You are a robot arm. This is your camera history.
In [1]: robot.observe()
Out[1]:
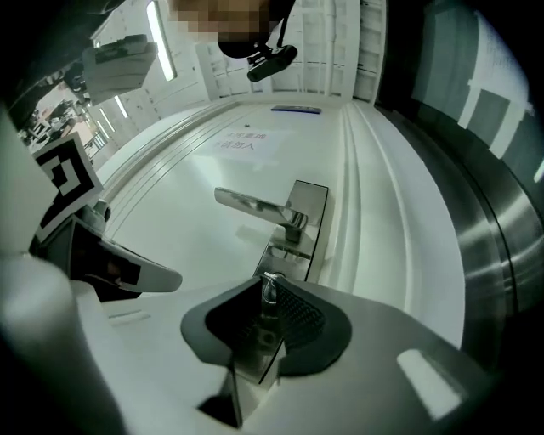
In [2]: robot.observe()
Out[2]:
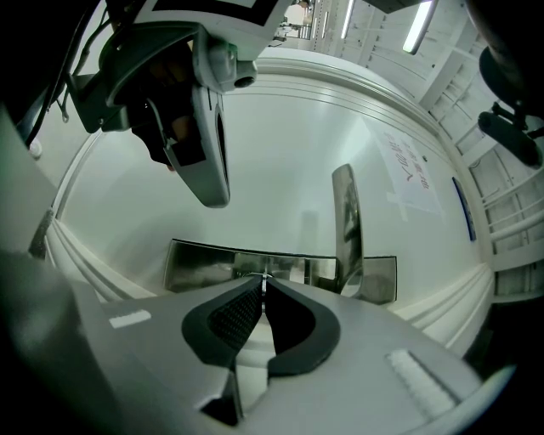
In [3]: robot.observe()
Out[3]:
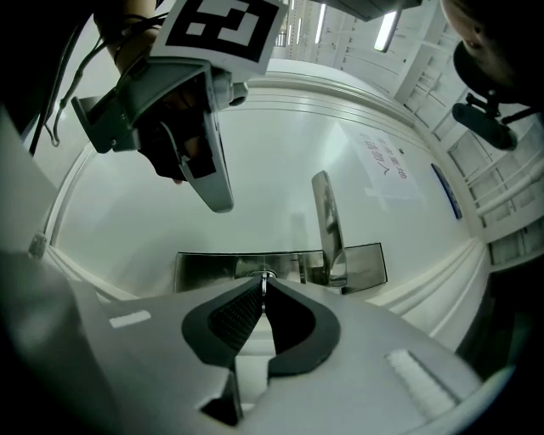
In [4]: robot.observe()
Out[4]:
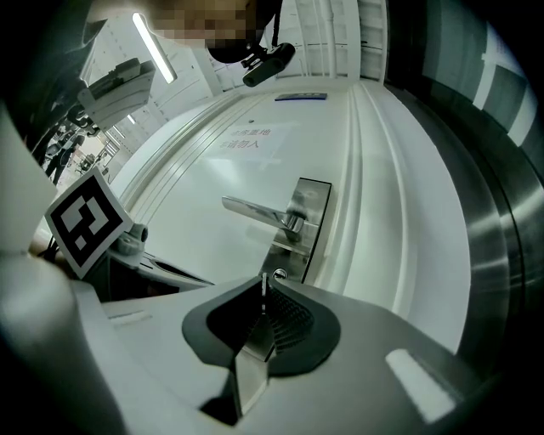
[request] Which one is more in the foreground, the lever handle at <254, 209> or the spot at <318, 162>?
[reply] The lever handle at <254, 209>
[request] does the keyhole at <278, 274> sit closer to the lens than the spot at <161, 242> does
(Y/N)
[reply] Y
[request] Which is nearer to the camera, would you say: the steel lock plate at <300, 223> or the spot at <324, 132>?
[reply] The steel lock plate at <300, 223>
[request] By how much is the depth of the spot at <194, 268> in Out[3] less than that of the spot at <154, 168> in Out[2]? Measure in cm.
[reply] 3.6 centimetres
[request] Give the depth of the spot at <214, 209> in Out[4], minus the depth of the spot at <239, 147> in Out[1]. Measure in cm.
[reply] -9.6 centimetres
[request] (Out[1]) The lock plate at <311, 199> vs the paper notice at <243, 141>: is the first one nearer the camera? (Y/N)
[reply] Y
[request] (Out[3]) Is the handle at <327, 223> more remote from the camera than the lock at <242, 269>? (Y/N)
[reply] N
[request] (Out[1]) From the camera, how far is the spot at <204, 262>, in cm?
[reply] 18.6 centimetres
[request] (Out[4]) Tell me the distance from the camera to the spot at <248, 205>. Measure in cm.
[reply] 18.2 centimetres
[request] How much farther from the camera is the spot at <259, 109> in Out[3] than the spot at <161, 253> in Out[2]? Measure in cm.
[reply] 20.7 centimetres
